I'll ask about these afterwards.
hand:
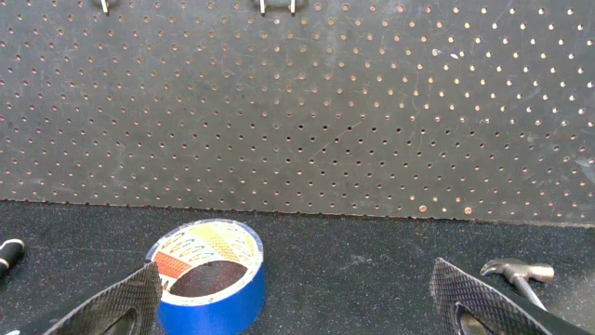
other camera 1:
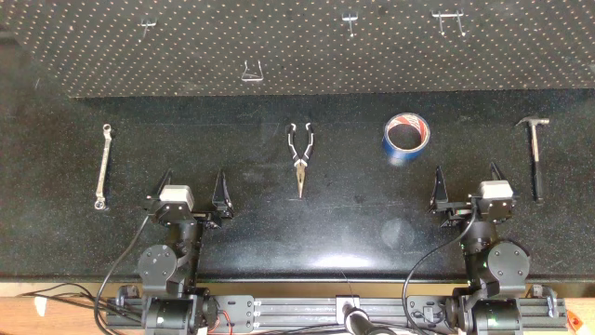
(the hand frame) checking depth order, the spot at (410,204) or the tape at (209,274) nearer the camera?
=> the tape at (209,274)
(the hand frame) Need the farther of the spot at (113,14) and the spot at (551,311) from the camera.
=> the spot at (113,14)
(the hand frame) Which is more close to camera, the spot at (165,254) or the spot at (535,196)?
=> the spot at (165,254)
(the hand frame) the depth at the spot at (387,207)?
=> 35.2 cm
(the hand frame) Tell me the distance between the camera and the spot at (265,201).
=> 35.8 cm
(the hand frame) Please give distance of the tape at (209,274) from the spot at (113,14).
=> 27.0 cm
